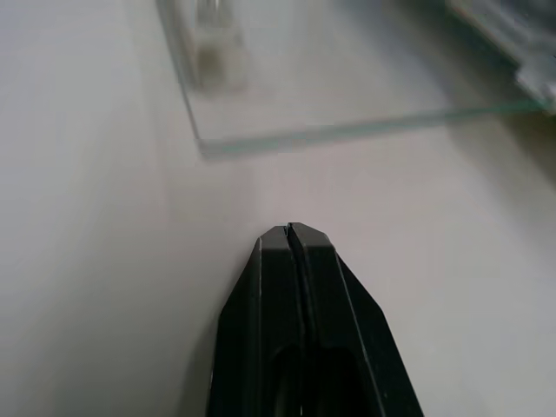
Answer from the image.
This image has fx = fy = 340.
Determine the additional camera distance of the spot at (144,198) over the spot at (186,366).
2.4 cm.

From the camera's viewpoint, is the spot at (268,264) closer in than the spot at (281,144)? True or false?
True.

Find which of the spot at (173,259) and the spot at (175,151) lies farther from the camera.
The spot at (175,151).

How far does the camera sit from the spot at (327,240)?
8.0 cm.

